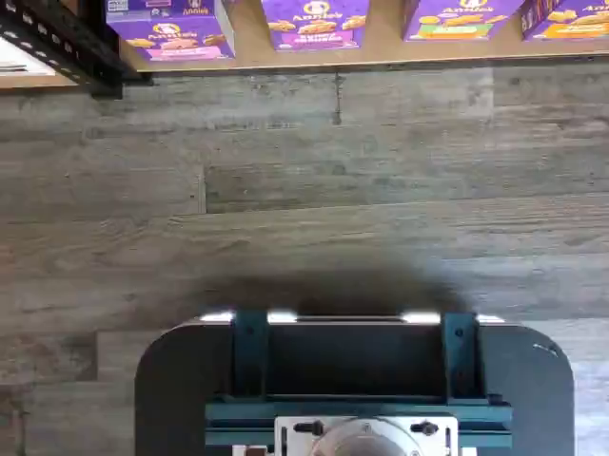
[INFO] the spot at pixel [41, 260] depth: 100.2 cm
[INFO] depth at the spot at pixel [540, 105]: 98.6 cm
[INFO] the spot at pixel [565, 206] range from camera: 98.0 cm
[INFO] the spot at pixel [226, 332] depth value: 65.5 cm
